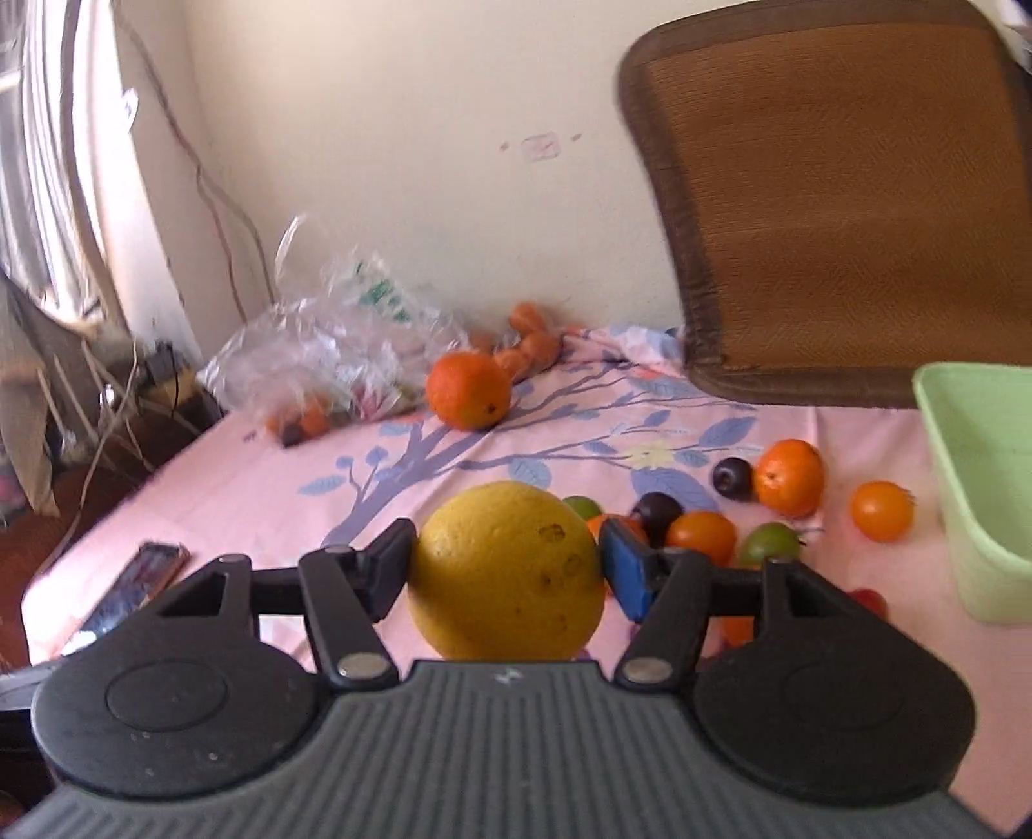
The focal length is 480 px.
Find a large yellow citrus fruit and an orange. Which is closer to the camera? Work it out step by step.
Large yellow citrus fruit: at (507, 569), depth ≈ 11.5 cm
Orange: at (790, 470), depth ≈ 22.0 cm
Compare the depths: 11.5 < 22.0
Closer: large yellow citrus fruit
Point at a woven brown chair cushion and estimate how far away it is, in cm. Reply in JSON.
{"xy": [836, 155], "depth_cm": 27.4}
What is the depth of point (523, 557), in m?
0.12
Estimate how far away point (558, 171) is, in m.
0.42
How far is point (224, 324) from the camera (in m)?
0.74
